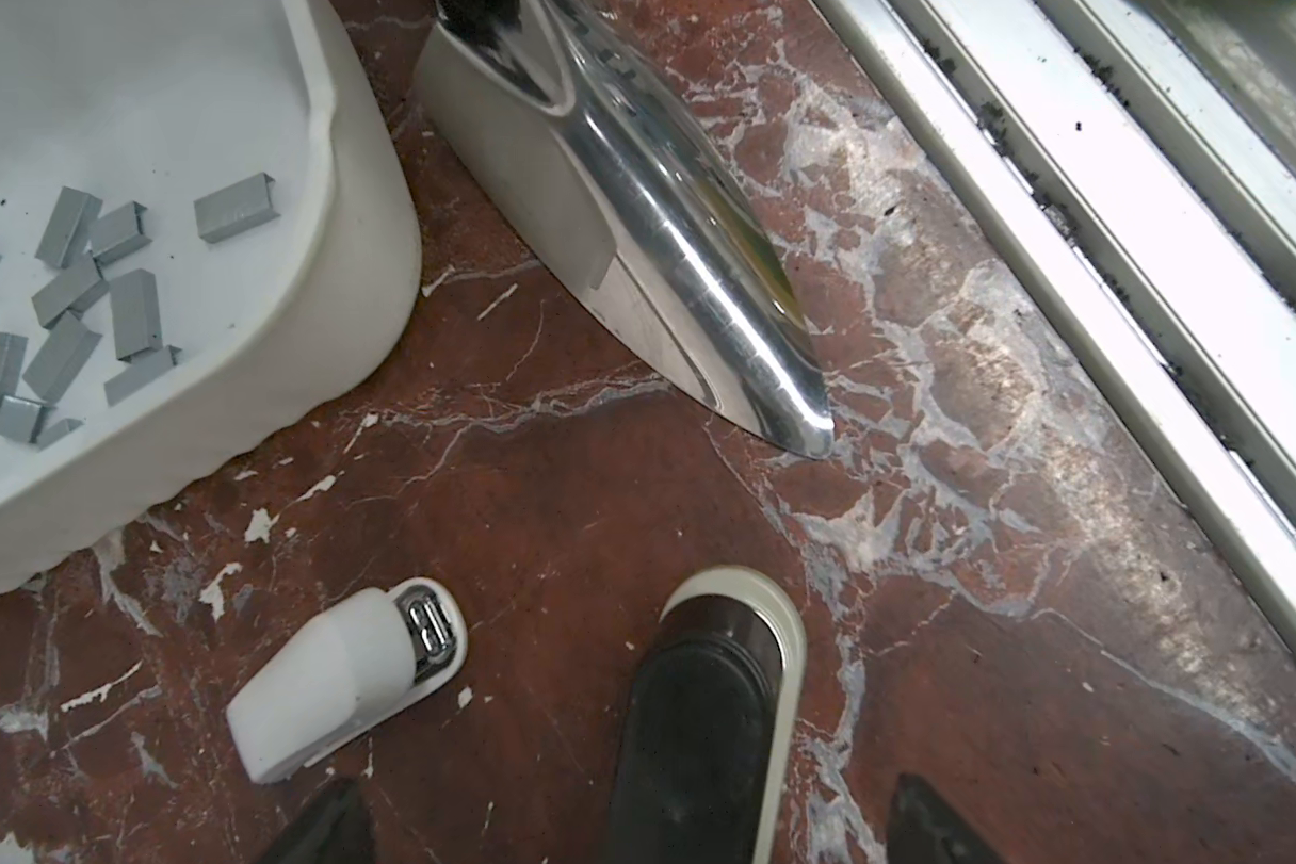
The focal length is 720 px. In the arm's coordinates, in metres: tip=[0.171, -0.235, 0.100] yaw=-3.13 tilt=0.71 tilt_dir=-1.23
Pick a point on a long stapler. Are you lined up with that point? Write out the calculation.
Long stapler: at (689, 832)
Going straight down, the gripper lands at: (676, 752)
Error right in the image: about 0.001 m
Error up in the image: about -0.013 m
Image right, in the arm's axes = (cos(yaw), sin(yaw)) = (cos(-3.13), sin(-3.13)) = (-1.000, -0.012)
Image up, in the arm's axes = (-sin(yaw), cos(yaw)) = (0.012, -1.000)
Move = error right * image right + error up * image up = 0.001 * (-1.000, -0.012) + (-0.013) * (0.012, -1.000) = (-0.001, 0.013) m
New position = tip + move = (0.171, -0.235) + (-0.001, 0.013) = (0.170, -0.222) m
Length of the move = sqrt((-0.001)^2 + 0.013^2) = 0.013 m
Lined up (within 0.02 m)? 0.013 < 0.02, so yes
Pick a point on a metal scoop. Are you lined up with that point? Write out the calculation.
Metal scoop: at (638, 212)
Going straight down, the gripper lands at: (676, 752)
Error right in the image: about -0.017 m
Error up in the image: about 0.118 m
Image right, in the arm's axes = (cos(yaw), sin(yaw)) = (cos(-3.13), sin(-3.13)) = (-1.000, -0.012)
Image up, in the arm's axes = (-sin(yaw), cos(yaw)) = (0.012, -1.000)
Move = error right * image right + error up * image up = -0.017 * (-1.000, -0.012) + 0.118 * (0.012, -1.000) = (0.018, -0.118) m
New position = tip + move = (0.171, -0.235) + (0.018, -0.118) = (0.189, -0.353) m
Length of the move = sqrt(0.018^2 + (-0.118)^2) = 0.119 m
Lined up (within 0.02 m)? 0.119 >= 0.02, so no
